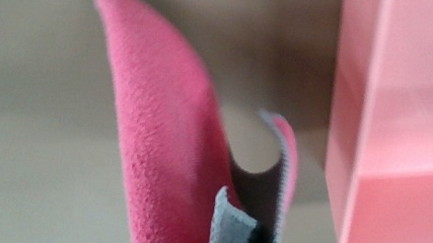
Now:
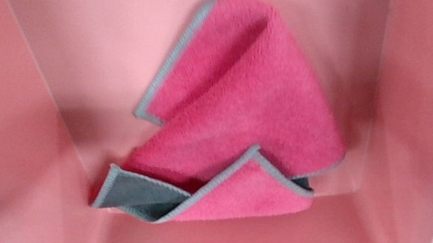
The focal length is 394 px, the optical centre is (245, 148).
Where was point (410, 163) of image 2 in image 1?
out of view
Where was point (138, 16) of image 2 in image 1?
out of view
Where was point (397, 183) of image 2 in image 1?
out of view
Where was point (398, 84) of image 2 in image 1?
out of view
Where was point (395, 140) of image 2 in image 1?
out of view
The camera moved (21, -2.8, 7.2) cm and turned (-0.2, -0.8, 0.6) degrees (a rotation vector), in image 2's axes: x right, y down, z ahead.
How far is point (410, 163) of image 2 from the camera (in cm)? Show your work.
Same point in image 1: out of view, so can't triangulate
Estimated depth ~ 23.7 cm
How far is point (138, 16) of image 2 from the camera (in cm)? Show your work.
Same point in image 1: out of view, so can't triangulate
Estimated depth ~ 22.7 cm
